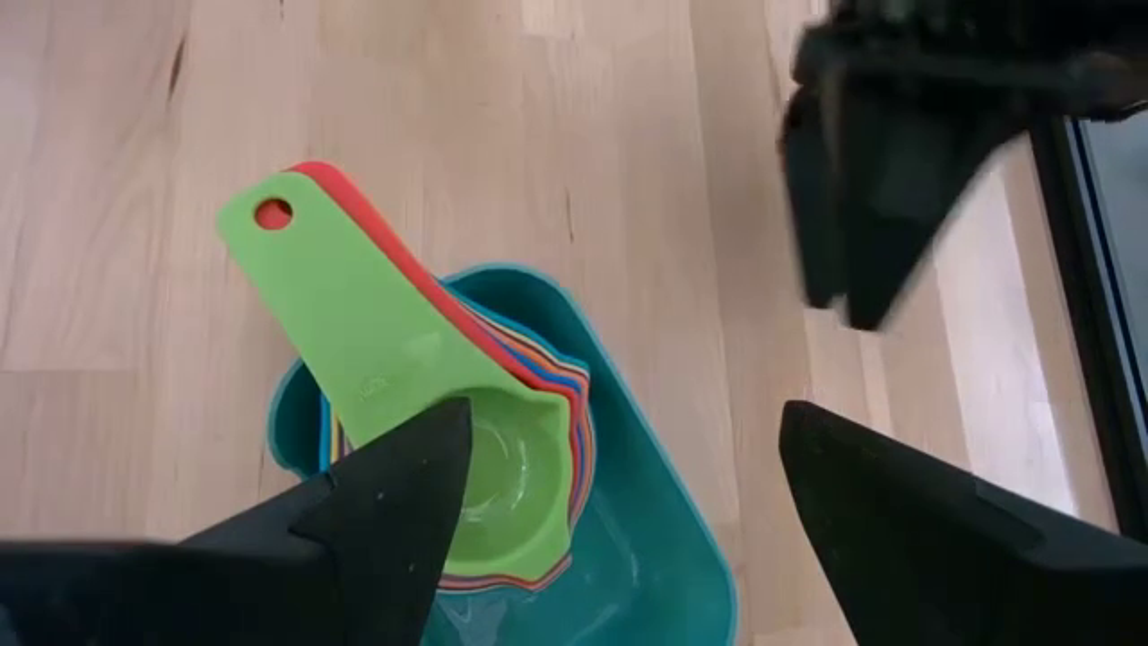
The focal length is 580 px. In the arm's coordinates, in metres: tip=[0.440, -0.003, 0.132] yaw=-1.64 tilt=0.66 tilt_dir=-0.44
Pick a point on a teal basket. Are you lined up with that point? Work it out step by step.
Teal basket: pixel (643, 591)
Where the gripper would land, going straight down: (553, 439)
Gap right in the image ≈ 0.051 m
Gap up in the image ≈ -0.055 m
Image right, in the arm's axes = (cos(yaw), sin(yaw)) = (cos(-1.64), sin(-1.64)) = (-0.069, -0.998)
Image up, in the arm's axes = (-sin(yaw), cos(yaw)) = (0.998, -0.069)
Move = gap right × image right + gap up × image up = 0.051 × (-0.069, -0.998) + (-0.055) × (0.998, -0.069) = (-0.058, -0.047) m
New position = tip + move = (0.440, -0.003) + (-0.058, -0.047) = (0.382, -0.050) m
Distance to move = √((-0.058)² + (-0.047)²) = 0.075 m
Lined up (within 0.02 m)? 0.075 ≥ 0.02, so no
